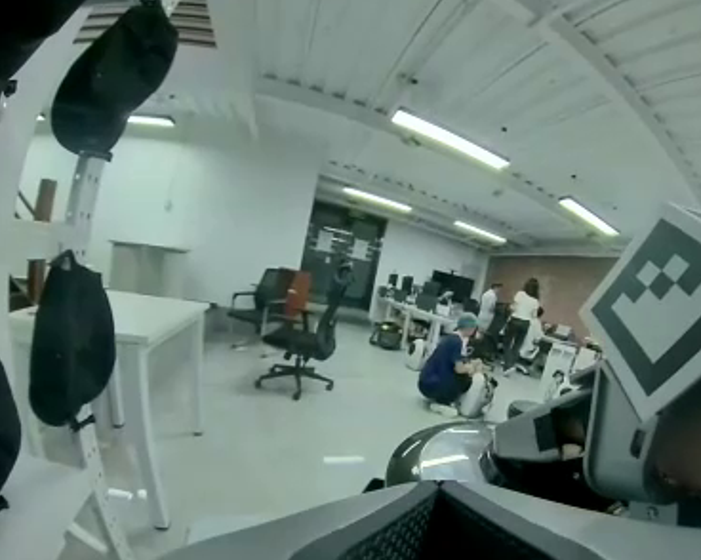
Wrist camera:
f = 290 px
Q1. What's the distance to the spot at [431, 420] from the camera position? Tell me briefly.
A1. I'd say 214 centimeters.

Q2. Distance from the spot at [507, 101] to the spot at [431, 420]? Tell me briefly.
A2. About 294 centimeters apart.

Q3. how far away is the spot at [214, 307] from the camera in this shot
Tell me briefly.
A3. Estimated at 388 centimeters.

Q4. Looking at this photo, what's the depth of the spot at [370, 399]? Tell me briefly.
A4. 246 centimeters, roughly.

Q5. Of the spot at [507, 101] and the spot at [616, 402], which is a longer way from the camera? Tell me briefly.
A5. the spot at [507, 101]

Q6. please estimate depth for the spot at [204, 345]
Tell me briefly.
A6. That's 324 centimeters.

